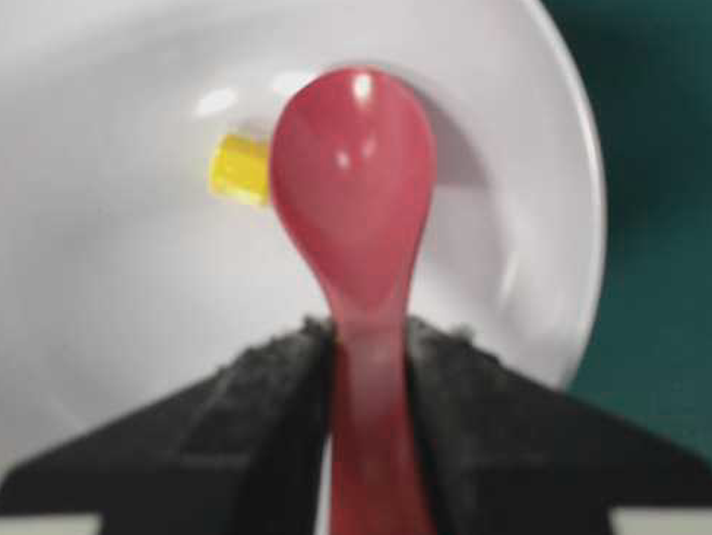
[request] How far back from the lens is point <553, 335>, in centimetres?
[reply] 19 cm.
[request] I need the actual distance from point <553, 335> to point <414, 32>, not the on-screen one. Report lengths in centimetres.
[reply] 8 cm.
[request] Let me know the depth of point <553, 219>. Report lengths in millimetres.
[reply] 195 mm.
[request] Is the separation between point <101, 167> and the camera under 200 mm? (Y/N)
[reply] N.
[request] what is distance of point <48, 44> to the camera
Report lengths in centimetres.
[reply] 22 cm.
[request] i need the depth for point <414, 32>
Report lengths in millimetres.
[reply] 219 mm.
